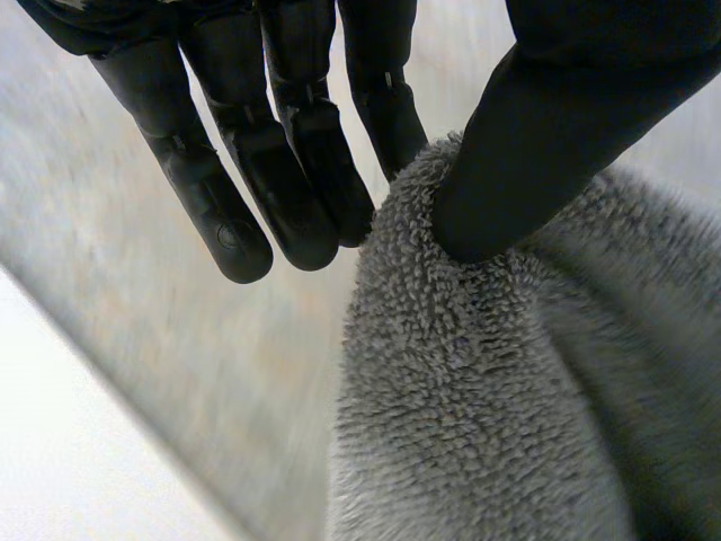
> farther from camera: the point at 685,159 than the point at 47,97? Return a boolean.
False
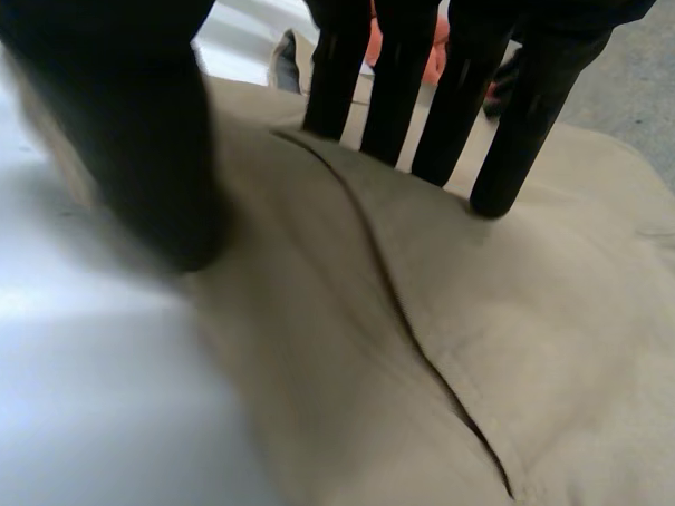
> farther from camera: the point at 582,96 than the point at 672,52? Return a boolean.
True
